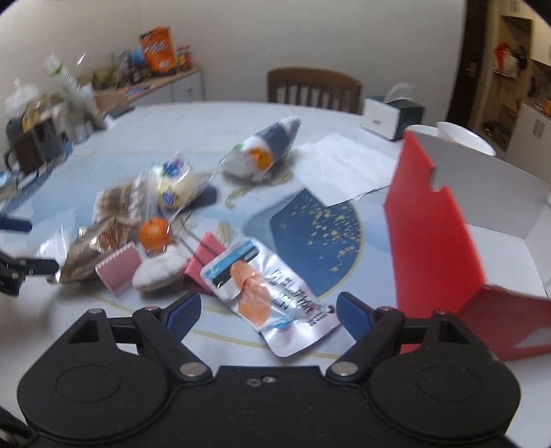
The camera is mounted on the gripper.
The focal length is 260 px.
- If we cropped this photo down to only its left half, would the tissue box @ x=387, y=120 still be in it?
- No
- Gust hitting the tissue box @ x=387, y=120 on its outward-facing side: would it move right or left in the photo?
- Left
